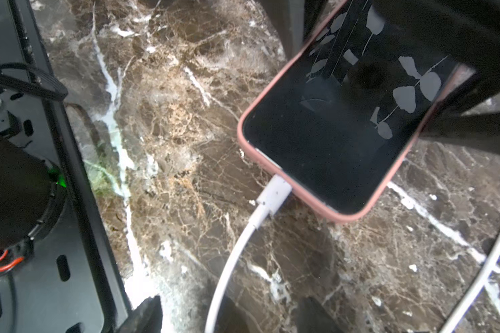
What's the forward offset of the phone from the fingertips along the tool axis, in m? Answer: 0.044
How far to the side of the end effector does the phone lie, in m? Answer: right 0.049
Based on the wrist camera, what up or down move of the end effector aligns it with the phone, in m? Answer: up 0.060
